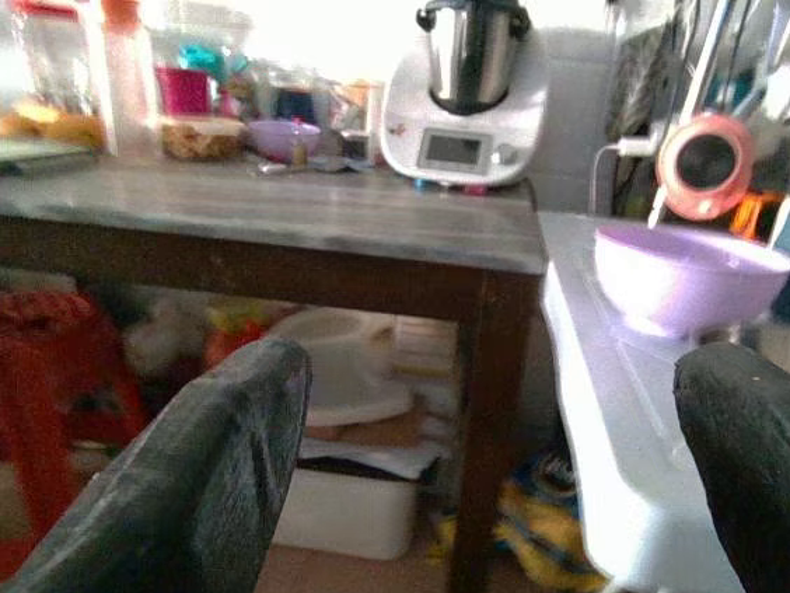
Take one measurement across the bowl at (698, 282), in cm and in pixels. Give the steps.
Physical span ≈ 12.4 cm
Edges: (599, 279), (783, 285)
Span in pixels = √((783 − 599)² + (285 − 279)²) = 184 px
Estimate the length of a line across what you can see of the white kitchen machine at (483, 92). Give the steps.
Physical span ≈ 28.3 cm
Edges: (387, 87), (546, 96)
Span in pixels = √((546 − 387)² + (96 − 87)²) = 159 px
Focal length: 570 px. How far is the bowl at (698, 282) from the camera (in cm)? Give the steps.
Depth = focal length × physical span / span in pixels = 570 × 12.4 / 184 = 38.4 cm
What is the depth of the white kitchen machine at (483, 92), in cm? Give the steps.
Depth = focal length × physical span / span in pixels = 570 × 28.3 / 159 = 101.5 cm
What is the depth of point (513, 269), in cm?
62.0
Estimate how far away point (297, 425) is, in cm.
9.4
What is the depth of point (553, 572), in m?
0.93
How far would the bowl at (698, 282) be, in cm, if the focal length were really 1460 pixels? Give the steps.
Depth = focal length × physical span / span in pixels = 1460 × 12.4 / 184 = 98.4 cm
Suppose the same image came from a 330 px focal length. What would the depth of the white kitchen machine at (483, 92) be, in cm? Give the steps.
Depth = focal length × physical span / span in pixels = 330 × 28.3 / 159 = 58.7 cm
